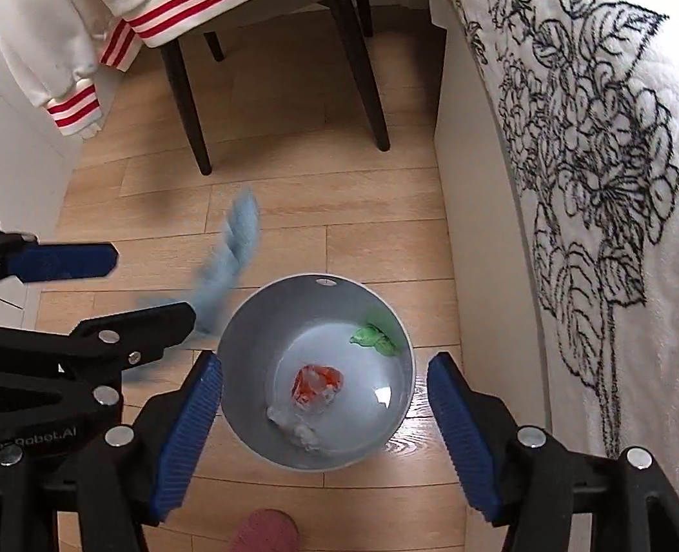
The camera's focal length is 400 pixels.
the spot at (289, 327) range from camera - 63.7 cm
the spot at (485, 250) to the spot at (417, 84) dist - 59.9 cm
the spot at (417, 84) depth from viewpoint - 88.4 cm
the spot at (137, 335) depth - 12.1 cm
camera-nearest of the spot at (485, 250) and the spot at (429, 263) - The spot at (485, 250)
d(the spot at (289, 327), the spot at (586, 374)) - 49.7 cm
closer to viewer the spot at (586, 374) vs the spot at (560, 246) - The spot at (586, 374)
